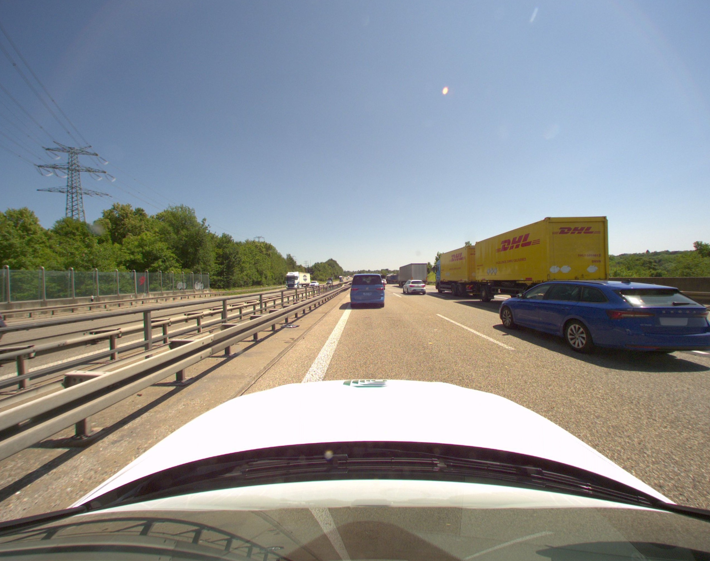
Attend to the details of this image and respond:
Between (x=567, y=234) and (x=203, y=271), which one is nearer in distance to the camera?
(x=567, y=234)

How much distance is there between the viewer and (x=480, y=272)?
58.3 feet

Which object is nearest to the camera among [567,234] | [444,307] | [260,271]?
[567,234]

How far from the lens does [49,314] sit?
35.4 ft

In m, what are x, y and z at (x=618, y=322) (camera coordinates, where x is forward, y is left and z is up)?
(4.53, -4.55, -0.71)

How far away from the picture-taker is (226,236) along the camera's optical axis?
54696mm

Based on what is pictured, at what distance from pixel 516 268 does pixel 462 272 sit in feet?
25.6

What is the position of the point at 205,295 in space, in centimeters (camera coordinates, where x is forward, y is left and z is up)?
(4173, 2266, -224)

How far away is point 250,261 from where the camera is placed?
7253 centimetres

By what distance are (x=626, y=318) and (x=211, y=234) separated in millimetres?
60520

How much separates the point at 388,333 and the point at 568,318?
4.14 m

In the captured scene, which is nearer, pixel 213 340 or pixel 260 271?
pixel 213 340

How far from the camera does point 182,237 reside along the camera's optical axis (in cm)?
4036

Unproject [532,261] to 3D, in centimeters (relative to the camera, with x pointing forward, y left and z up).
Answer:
(1206, -811, 84)

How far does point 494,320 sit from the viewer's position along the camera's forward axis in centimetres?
961

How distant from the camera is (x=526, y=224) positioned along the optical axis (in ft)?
41.2

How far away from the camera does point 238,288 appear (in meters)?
59.3

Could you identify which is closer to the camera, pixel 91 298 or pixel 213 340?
pixel 213 340

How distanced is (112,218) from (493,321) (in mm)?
54556

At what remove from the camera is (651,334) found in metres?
4.14

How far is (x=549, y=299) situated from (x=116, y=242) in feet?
182

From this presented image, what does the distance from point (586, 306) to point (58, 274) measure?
124 feet

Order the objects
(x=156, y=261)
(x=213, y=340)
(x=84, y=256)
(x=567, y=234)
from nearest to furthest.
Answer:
(x=213, y=340), (x=567, y=234), (x=84, y=256), (x=156, y=261)
